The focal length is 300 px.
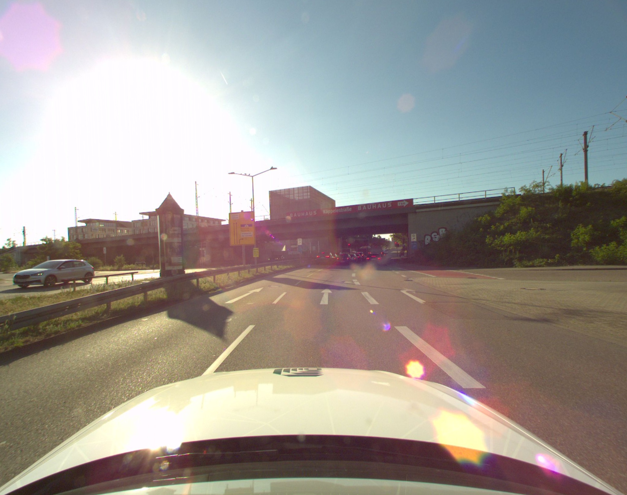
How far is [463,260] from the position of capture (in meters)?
26.6

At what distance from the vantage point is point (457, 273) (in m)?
20.4

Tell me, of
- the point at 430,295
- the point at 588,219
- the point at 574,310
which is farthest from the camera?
the point at 588,219

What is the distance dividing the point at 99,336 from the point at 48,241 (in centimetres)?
6777

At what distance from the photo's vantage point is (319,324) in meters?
6.61

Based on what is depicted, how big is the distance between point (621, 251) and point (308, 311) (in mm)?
23275

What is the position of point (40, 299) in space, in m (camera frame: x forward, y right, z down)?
(9.19, -9.11, 1.71)

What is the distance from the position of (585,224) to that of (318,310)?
28.0 m

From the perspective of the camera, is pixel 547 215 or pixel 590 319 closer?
pixel 590 319

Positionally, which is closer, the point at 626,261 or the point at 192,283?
the point at 192,283

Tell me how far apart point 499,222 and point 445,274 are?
14069mm

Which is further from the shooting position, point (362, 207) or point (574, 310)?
point (362, 207)

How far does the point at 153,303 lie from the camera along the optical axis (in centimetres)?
841

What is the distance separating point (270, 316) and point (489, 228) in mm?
28432

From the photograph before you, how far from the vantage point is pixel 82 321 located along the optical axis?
5850 millimetres

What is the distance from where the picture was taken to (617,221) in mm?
23474

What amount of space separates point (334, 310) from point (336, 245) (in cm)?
5859

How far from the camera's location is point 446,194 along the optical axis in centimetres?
3582

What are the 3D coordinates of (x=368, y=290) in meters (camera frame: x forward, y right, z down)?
(12.74, 2.27, 1.81)

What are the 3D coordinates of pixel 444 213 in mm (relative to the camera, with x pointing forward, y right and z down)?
(36045, 15232, -3950)

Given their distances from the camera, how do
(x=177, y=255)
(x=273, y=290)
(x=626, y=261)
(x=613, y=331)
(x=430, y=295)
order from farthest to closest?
(x=626, y=261)
(x=177, y=255)
(x=273, y=290)
(x=430, y=295)
(x=613, y=331)

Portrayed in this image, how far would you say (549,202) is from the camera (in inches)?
1164

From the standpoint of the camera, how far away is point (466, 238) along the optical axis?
95.3 ft
